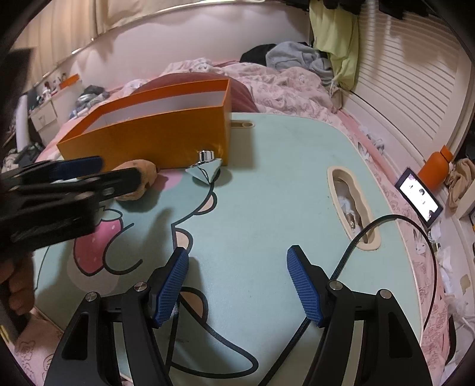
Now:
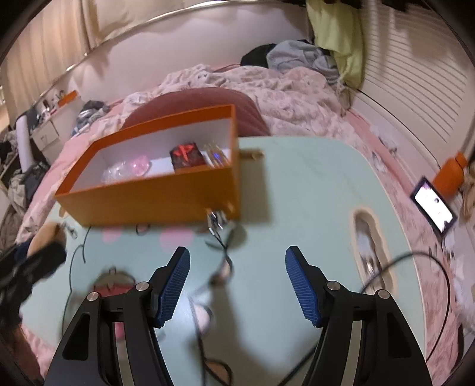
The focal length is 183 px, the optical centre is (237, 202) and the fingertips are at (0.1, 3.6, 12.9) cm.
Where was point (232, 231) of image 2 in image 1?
[219, 171]
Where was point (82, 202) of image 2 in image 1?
[84, 148]
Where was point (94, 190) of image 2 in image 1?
[101, 129]
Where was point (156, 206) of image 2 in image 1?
[154, 145]
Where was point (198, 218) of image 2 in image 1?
[189, 161]
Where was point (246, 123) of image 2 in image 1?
[240, 102]
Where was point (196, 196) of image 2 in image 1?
[190, 138]
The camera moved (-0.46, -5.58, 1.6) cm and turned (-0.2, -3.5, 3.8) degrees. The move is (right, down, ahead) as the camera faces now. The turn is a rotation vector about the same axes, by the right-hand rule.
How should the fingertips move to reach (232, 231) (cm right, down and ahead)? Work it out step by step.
Match in image 1: (219, 171)
Lens distortion: small
Without the rotation = (219, 171) rotated by (0.2, 3.5, -3.8) degrees = (228, 171)
Disparity in y = 171 - 231 = -60 px
Pixels from centre = 171 - 202 = -31 px
Depth = (focal length * move down - pixels from centre * move ahead) / disparity = (183 * (-5.58) - (-31) * 1.6) / (-60) = (-1021.14 - (-49.6)) / (-60) = -971.54 / (-60) = 16.2 cm
Right of the camera = (x - centre x) * depth / focal length = (232 - 237) * 16.2 / 183 = -0.4 cm
Down from the camera = (y - centre y) * depth / focal length = (231 - 202) * 16.2 / 183 = 2.6 cm
From the fingertips = (right, down, depth) - fingertips = (-0.4, 2.6, 16.2) - (0.1, 3.6, 12.9) = (-0.5, -1.0, 3.3) cm
Would the fingertips close on that exact spot? no
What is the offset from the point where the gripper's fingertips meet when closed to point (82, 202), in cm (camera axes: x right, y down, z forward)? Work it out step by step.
Match in image 1: (84, 148)
Lens distortion: too large to triangulate
Depth: about 14.9 cm
Right of the camera: about -17.3 cm
Down from the camera: about 0.1 cm
From the fingertips = (right, down, depth) - fingertips = (-17.3, 0.1, 14.9) - (0.1, 3.6, 12.9) = (-17.4, -3.5, 2.0) cm
Would the fingertips close on that exact spot? no
